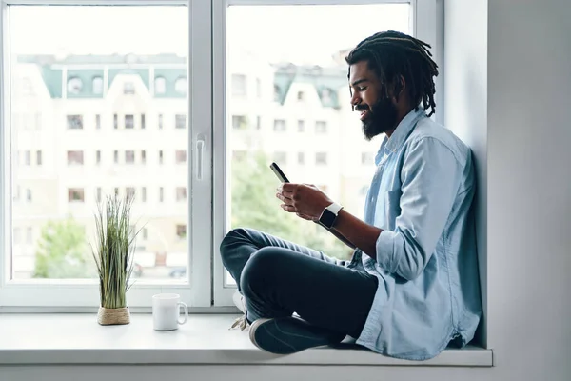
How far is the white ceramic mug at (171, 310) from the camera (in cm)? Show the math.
Edge pixels: (170, 293), (170, 330)
Physical size ≈ 10.6 cm
Size in the image = 330 - 293 = 37 px
Focal length ≈ 630 px
Distance from the camera = focal length * physical size / size in the image = 630 * 10.6 / 37 = 180.5 cm
